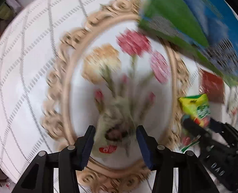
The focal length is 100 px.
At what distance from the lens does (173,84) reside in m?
0.152

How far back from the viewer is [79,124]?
119 mm

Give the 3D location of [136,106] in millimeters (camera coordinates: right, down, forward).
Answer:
(23, 13, 137)

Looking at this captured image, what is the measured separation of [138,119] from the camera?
135 millimetres

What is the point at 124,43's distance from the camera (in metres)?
0.143

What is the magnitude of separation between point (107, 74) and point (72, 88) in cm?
5.0

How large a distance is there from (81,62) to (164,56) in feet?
0.427

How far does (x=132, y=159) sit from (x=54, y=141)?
113 mm

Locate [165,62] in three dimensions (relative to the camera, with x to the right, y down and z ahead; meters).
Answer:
(0.077, -0.056, 0.152)

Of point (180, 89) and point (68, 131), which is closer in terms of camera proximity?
point (68, 131)

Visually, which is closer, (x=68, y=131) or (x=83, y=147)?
(x=83, y=147)

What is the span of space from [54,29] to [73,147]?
18.5cm

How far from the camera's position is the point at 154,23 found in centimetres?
12.2

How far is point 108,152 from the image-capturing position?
0.124 metres

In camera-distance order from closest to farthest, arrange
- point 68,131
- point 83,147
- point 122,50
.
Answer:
1. point 83,147
2. point 68,131
3. point 122,50

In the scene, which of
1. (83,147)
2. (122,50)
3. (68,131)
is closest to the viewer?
(83,147)

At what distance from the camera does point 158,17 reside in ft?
0.348

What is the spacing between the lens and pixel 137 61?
0.469 ft

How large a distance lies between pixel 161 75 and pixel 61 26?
0.620 feet

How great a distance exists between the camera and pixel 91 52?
0.132 m

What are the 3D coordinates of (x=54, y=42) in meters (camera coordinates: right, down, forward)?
(-0.101, -0.087, 0.124)

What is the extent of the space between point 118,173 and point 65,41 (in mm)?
219
